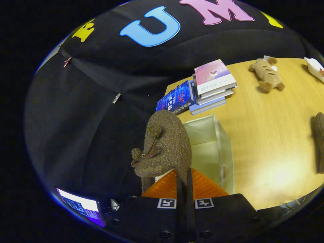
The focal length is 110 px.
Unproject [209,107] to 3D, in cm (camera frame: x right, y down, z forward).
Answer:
(19.9, -7.1, 43.8)

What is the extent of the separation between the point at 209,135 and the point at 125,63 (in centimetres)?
75.7

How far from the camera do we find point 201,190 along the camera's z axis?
77mm

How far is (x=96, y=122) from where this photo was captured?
76.4 cm

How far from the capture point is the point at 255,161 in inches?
8.76

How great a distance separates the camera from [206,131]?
30.5cm

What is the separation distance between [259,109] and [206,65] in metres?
0.376

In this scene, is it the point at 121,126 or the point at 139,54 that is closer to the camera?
the point at 139,54

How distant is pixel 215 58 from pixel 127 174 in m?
1.130

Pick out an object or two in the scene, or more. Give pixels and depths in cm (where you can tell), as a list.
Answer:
- worktop (271, 134): 21.9 cm
- fuzzy brown shoe (164, 145)
- storage box (225, 148)

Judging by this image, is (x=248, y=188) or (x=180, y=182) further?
(x=248, y=188)

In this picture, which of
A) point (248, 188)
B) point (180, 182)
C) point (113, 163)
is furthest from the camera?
point (113, 163)

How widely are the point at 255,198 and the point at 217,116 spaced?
0.380 m

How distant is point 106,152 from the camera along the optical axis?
29.41 inches

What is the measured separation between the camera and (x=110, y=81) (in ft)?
2.668

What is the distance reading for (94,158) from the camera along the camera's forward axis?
68.1cm

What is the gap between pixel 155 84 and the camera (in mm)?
837

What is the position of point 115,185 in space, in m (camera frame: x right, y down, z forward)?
(-0.408, 0.559, 0.690)
